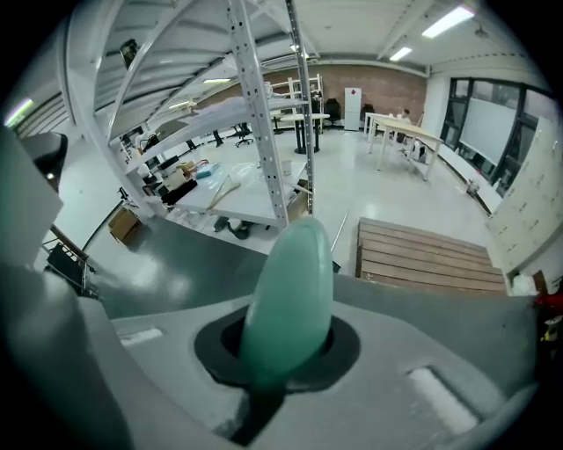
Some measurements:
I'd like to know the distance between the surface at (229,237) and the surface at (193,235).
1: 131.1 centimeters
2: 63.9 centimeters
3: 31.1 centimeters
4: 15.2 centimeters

3

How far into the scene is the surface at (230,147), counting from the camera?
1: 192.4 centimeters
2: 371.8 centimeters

2

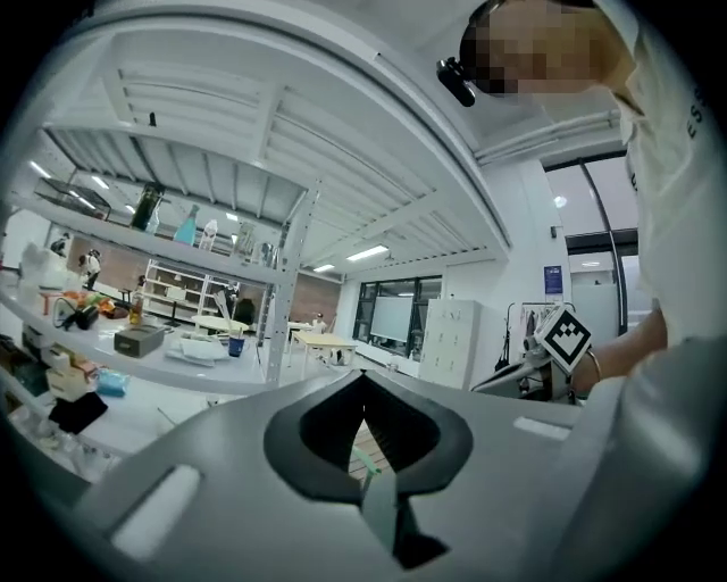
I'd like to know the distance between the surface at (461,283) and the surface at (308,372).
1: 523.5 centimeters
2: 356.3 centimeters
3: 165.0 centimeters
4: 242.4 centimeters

2

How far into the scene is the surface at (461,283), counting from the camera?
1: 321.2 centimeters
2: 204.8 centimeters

1

